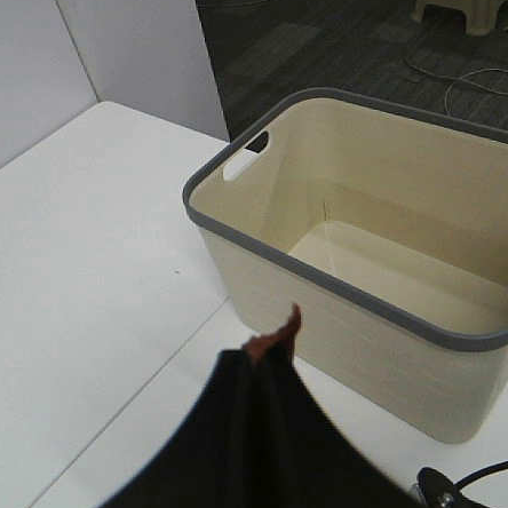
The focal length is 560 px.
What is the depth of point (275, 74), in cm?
261.2
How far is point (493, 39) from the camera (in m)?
2.451
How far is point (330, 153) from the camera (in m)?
0.737
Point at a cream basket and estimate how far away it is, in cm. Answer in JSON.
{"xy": [343, 292], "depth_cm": 47.4}
